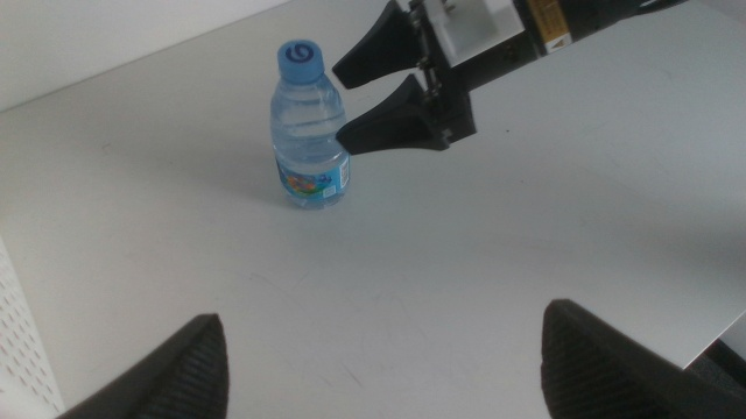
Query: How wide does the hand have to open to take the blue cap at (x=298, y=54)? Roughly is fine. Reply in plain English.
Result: About 31 millimeters, judging by the image.
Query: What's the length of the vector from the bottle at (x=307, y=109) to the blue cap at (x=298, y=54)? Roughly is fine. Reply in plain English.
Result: I'd say 43 millimeters.
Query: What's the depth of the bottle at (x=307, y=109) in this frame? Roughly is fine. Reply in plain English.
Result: 400 millimeters, roughly.
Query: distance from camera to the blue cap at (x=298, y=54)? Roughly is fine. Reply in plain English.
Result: Around 376 millimeters.
